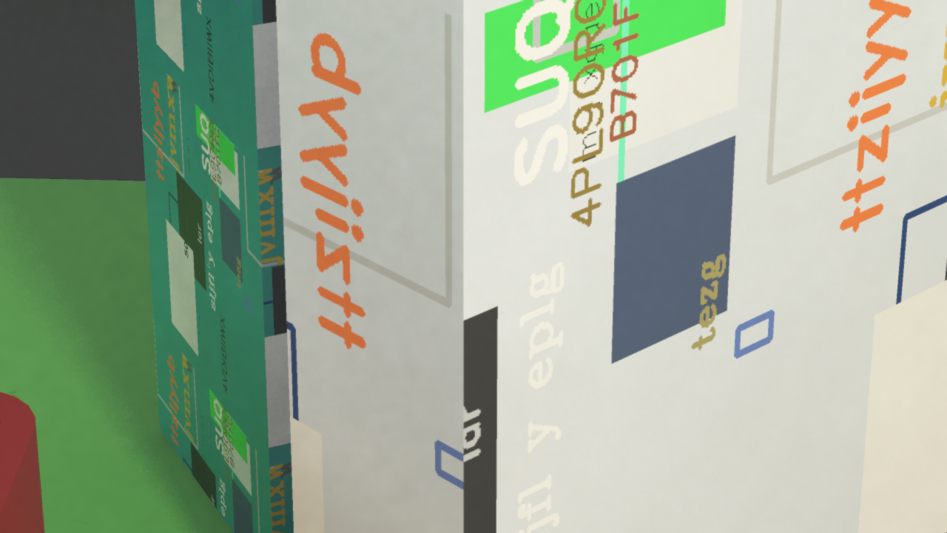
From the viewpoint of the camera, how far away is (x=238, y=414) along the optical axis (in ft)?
2.058

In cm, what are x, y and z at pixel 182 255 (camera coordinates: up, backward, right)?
(0.3, -64.6, -7.1)

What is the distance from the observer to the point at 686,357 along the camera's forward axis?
55.2cm

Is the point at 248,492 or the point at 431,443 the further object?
the point at 248,492

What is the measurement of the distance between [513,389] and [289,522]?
121mm

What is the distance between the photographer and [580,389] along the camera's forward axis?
532 millimetres

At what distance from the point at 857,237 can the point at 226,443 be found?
0.163 m

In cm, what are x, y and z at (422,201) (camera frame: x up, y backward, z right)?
(1.2, -49.8, -1.0)

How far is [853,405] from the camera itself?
0.602 m

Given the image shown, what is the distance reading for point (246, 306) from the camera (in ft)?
1.986

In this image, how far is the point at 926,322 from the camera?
2.007 feet

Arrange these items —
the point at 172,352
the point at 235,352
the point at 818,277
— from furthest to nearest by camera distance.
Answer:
the point at 172,352 > the point at 235,352 > the point at 818,277

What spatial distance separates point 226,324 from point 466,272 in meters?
0.139

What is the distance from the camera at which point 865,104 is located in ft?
1.858

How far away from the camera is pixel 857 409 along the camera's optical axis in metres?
0.604

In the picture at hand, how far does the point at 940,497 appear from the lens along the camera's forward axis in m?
0.642

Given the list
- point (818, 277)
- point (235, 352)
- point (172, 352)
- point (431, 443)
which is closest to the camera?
point (431, 443)

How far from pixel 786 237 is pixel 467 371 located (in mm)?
92

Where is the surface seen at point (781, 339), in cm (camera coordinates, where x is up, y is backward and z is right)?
(-1.6, -57.4, 6.7)

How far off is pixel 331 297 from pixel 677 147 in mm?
75

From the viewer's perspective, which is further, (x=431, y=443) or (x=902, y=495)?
(x=902, y=495)

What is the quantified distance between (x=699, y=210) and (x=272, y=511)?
0.139 metres

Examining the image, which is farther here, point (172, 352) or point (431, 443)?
point (172, 352)
